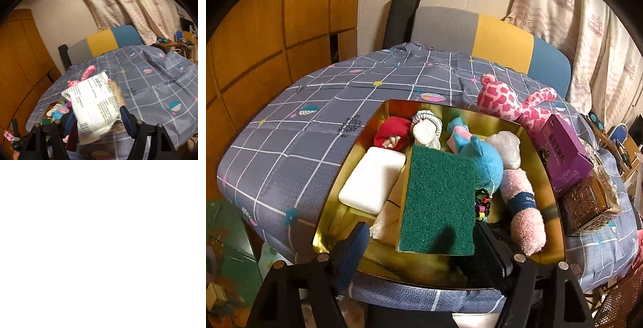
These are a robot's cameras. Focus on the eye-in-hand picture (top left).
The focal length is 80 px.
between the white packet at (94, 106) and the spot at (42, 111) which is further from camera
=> The spot at (42, 111) is the farther one.
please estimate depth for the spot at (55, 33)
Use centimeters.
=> 100.6 centimeters, roughly.
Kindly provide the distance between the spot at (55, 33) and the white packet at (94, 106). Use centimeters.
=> ~158.1 centimeters
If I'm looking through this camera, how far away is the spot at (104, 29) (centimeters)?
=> Estimated at 95.6 centimeters.
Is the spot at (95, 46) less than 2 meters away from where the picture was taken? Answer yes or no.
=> Yes
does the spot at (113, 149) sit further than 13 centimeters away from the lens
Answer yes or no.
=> Yes
